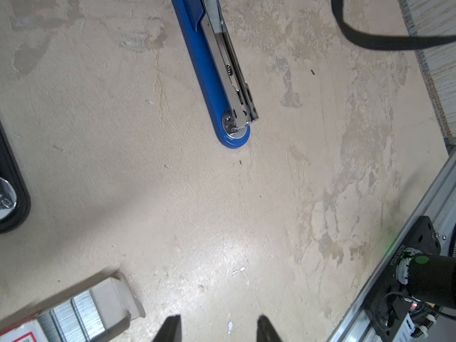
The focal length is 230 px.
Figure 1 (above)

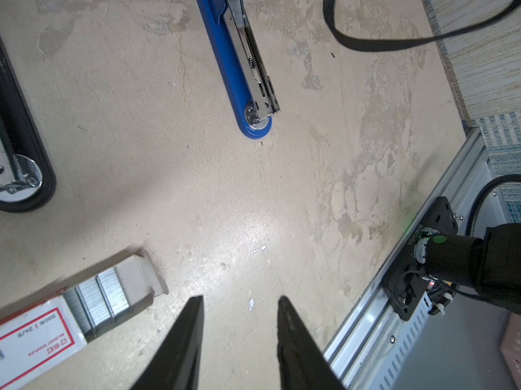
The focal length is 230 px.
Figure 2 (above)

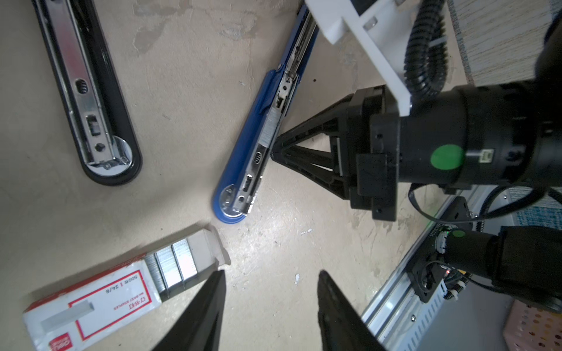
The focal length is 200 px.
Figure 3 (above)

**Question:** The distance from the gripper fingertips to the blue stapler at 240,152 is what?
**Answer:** 12.1 centimeters.

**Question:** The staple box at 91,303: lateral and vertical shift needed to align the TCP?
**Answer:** 12.3 centimeters left, then 5.3 centimeters down.

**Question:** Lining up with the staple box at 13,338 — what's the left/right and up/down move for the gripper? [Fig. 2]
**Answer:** 13.7 centimeters left, then 5.7 centimeters down.

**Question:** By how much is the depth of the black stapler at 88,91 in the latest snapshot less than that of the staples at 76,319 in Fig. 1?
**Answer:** 4.3 centimeters.

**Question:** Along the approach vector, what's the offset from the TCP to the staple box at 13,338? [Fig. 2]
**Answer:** 2.4 centimeters.

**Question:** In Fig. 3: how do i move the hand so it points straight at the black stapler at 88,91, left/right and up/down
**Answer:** 11.3 centimeters left, then 7.3 centimeters up.

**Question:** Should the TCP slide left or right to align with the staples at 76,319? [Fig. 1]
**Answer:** Left.

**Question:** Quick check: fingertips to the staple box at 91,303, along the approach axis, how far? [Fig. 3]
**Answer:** 2.3 centimeters.

